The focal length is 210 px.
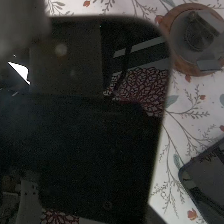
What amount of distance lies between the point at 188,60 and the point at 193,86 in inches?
1.28

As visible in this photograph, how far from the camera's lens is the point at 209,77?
329 mm

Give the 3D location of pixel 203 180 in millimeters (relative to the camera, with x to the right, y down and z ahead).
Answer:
(98, 72, 314)

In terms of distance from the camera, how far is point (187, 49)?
31.0 cm

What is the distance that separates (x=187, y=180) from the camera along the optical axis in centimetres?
30.8

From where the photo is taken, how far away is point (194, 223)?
31.5 cm

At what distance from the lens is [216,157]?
319 mm

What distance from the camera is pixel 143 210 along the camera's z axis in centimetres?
8.6

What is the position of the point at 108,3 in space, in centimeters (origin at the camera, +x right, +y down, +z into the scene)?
(-0.4, -14.1, 29.2)

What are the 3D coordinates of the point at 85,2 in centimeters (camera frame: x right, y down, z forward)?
(-3.4, -14.1, 28.2)

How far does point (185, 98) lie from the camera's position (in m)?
0.32

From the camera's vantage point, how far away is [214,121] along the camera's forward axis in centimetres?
32.8

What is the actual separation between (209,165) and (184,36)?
15.1 cm

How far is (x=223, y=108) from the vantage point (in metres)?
0.33
